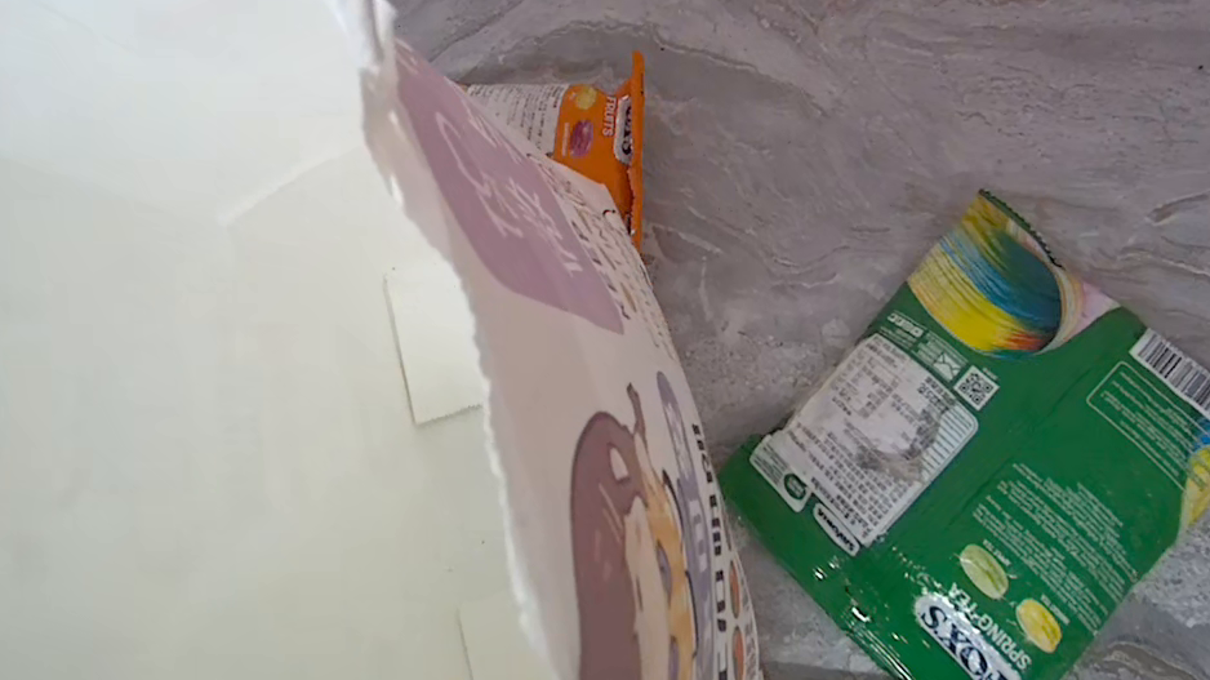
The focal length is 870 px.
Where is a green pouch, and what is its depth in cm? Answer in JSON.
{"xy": [1011, 447], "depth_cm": 33.1}
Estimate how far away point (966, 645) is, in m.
0.319
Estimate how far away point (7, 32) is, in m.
0.167
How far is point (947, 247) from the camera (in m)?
0.369
